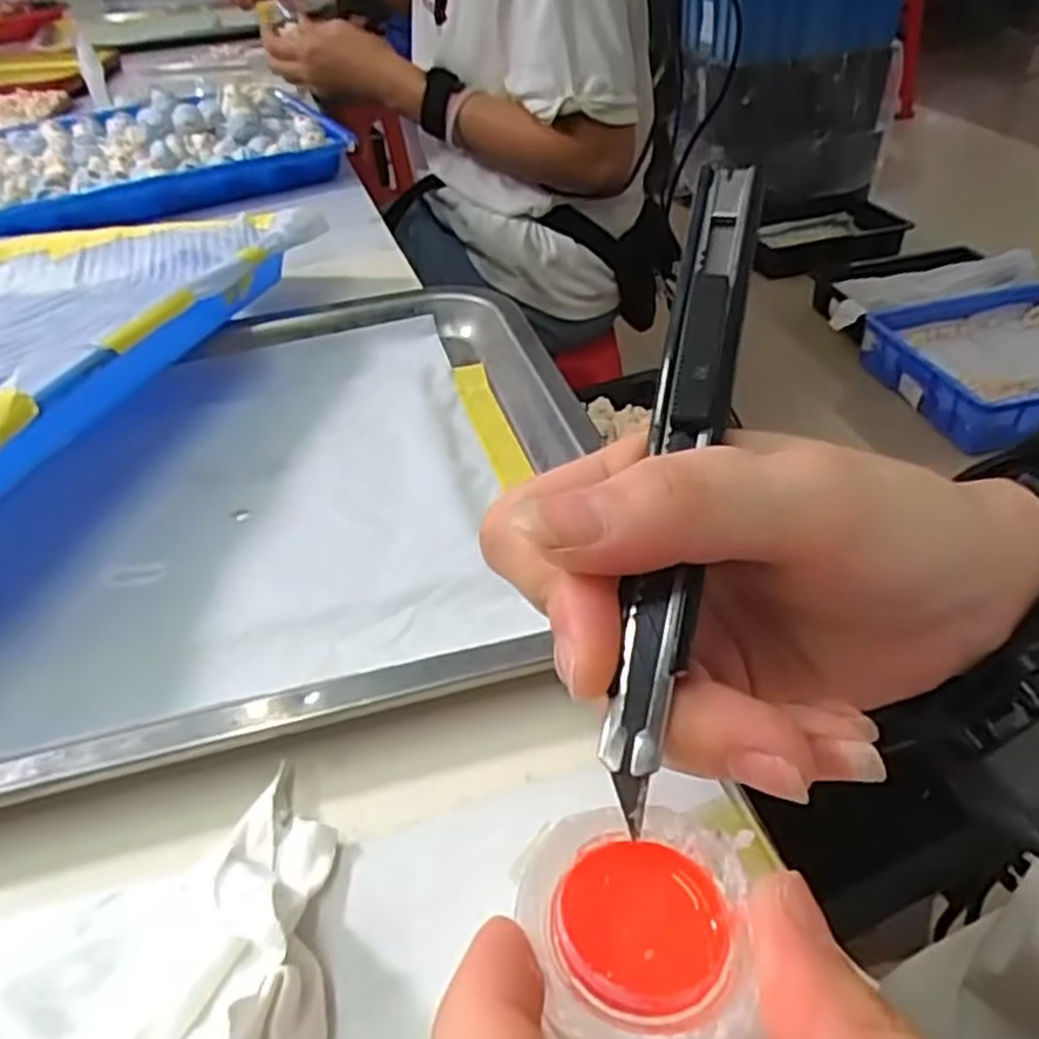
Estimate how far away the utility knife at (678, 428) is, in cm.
16.2
